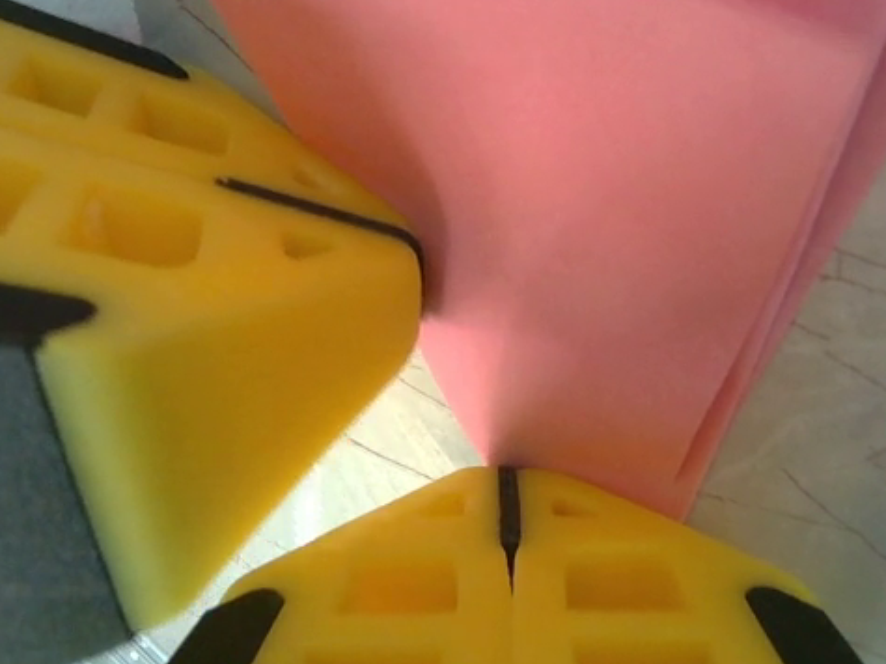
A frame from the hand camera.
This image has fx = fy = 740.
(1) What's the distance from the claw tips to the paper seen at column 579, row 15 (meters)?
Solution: Roughly 0.062 meters
